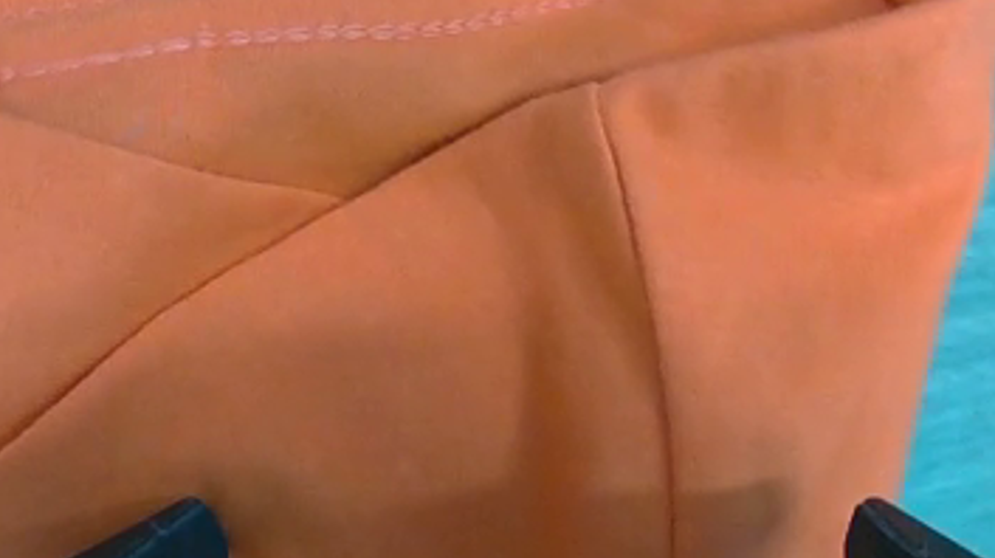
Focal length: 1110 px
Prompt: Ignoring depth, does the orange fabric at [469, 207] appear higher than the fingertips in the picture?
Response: yes

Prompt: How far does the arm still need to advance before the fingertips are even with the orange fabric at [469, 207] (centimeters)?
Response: 3.8

